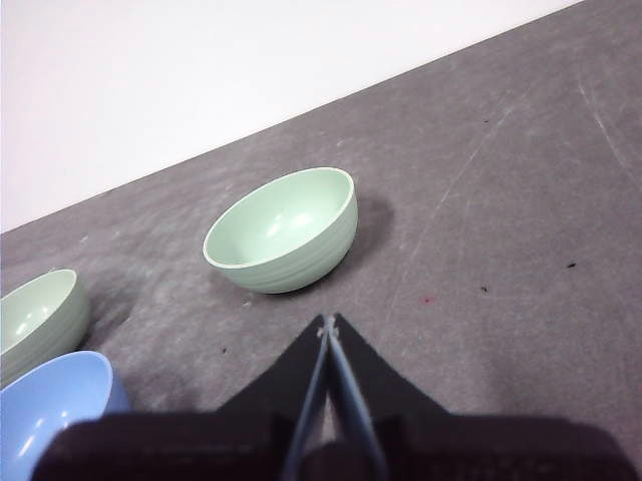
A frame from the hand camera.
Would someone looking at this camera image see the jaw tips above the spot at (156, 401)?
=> Yes.
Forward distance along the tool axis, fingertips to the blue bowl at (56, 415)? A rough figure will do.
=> 143 mm.
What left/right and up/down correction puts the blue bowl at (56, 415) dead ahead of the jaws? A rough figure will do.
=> Left 196 mm, down 164 mm.
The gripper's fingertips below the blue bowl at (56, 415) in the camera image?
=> No.
